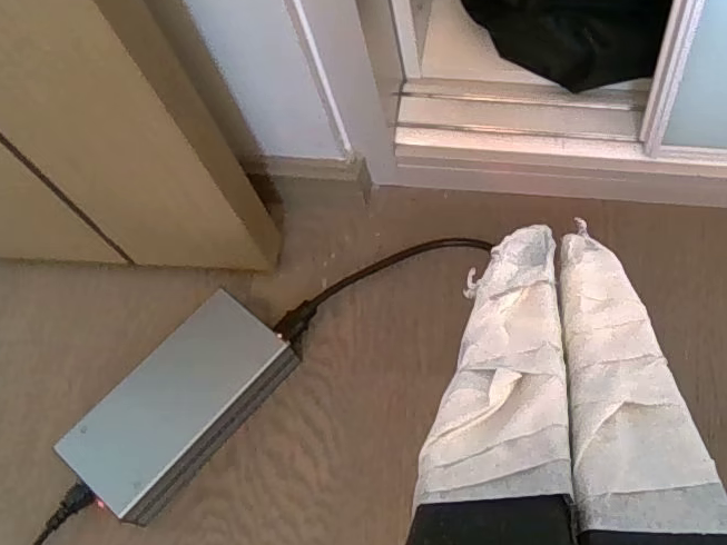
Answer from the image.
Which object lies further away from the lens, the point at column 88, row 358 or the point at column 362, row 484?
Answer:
The point at column 88, row 358
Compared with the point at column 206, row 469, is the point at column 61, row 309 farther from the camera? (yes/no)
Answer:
Yes
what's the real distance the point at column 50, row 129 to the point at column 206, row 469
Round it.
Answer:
35 cm
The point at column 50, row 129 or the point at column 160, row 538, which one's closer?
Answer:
The point at column 50, row 129
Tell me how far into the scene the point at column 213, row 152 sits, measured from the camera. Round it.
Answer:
64 cm
